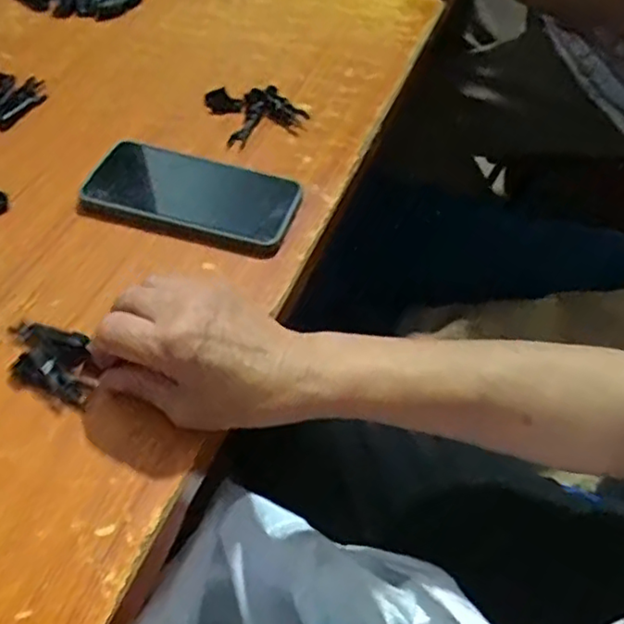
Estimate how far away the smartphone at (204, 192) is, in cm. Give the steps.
Opposite edges: (91, 172), (292, 222)
Actual size across the line of sight: about 16.1 cm
Size in the image = sqrt((292 - 91)^2 + (222 - 172)^2) = 207 px
Focal length: about 630 px
Distance = focal length * actual size / size in the image = 630 * 16.1 / 207 = 49.0 cm
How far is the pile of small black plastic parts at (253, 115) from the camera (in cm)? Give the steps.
Opposite edges: (227, 141), (310, 117)
Actual size across the line of sight: about 7.8 cm
Size in the image = sqrt((310 - 227)^2 + (141 - 117)^2) = 86 px
Distance = focal length * actual size / size in the image = 630 * 7.8 / 86 = 57.1 cm
